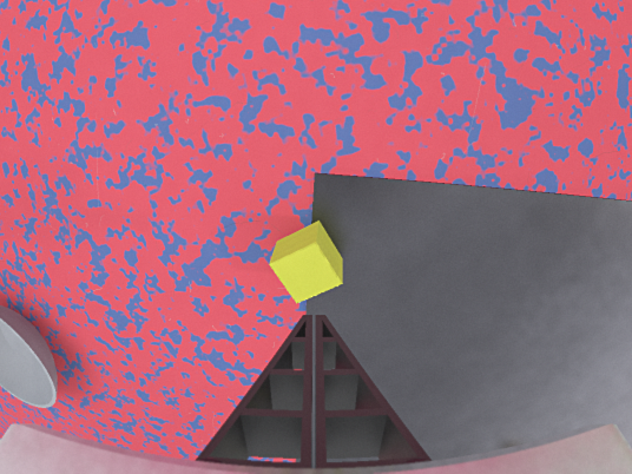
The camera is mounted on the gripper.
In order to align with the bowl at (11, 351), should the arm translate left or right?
Left.
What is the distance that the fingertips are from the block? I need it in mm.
~38 millimeters.
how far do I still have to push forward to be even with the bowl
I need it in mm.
~74 millimeters.
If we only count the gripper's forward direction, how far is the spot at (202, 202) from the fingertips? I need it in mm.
~64 millimeters.
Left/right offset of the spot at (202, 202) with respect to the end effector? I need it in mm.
52 millimeters to the left.
